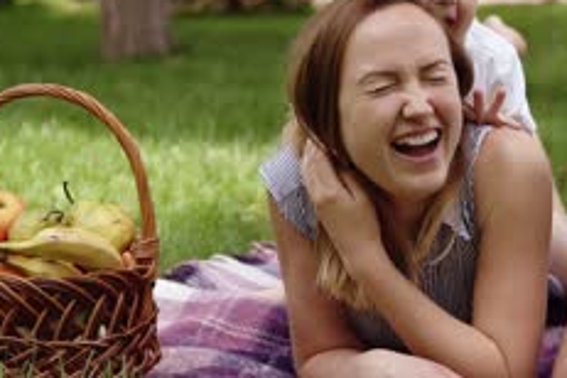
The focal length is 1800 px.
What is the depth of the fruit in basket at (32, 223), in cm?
386.3
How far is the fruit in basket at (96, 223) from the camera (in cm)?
389.3
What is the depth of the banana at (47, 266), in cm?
364.6
